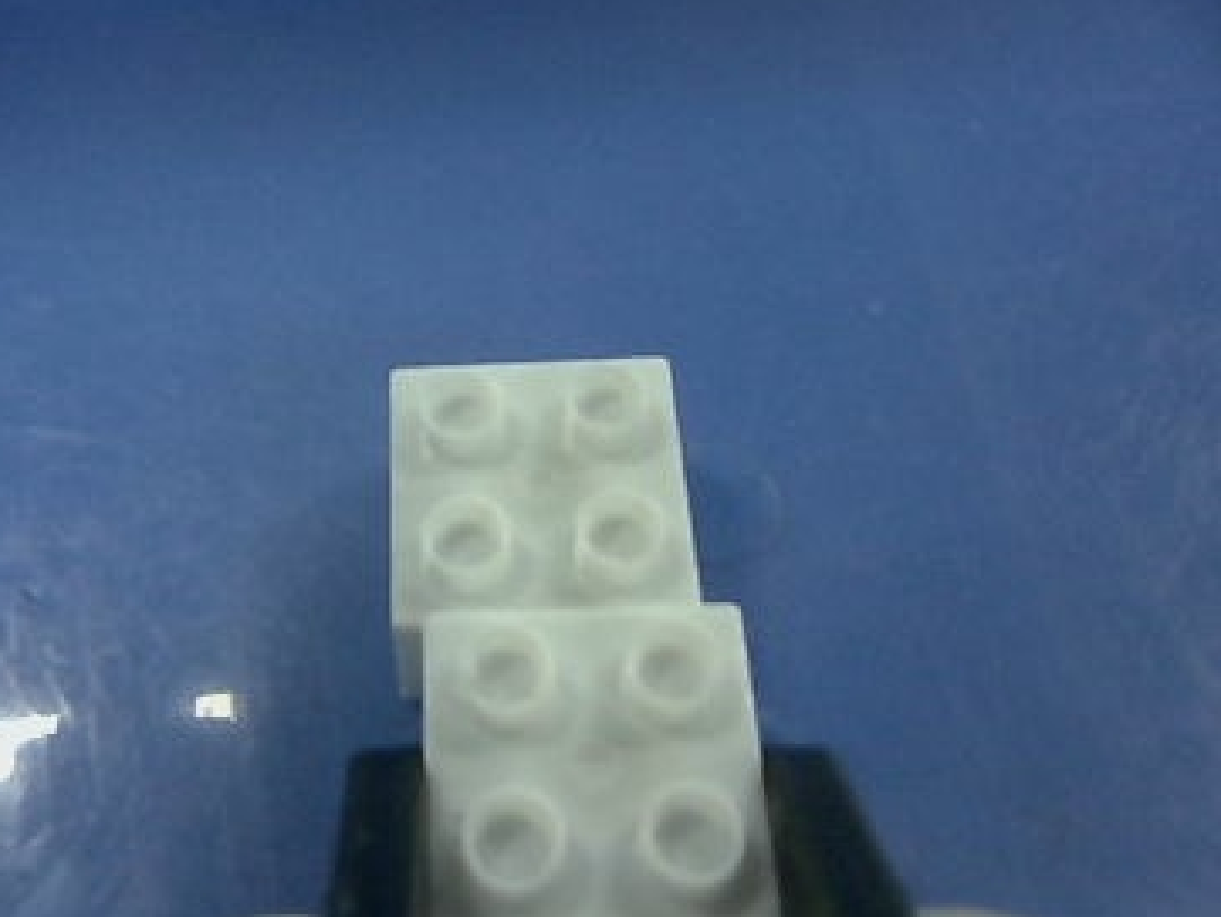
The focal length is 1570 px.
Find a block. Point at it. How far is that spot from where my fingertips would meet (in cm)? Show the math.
Where the fingertips would meet: at (592, 847), depth ≈ 16.0 cm
Block: at (593, 763), depth ≈ 14.7 cm
Forward = object depth − fingertip depth = 14.7 − 16.0 = -1.3 cm
Right of the fingertips ≈ -0.1 cm
Down from the fingertips ≈ -1.3 cm
Straight-line distance = √(forward² + right² + down²) = √((-1.3)² + (-0.1)² + (-1.3)²) = 1.8 cm
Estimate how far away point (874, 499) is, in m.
0.190
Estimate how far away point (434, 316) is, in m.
0.207
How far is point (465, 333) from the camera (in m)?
0.205
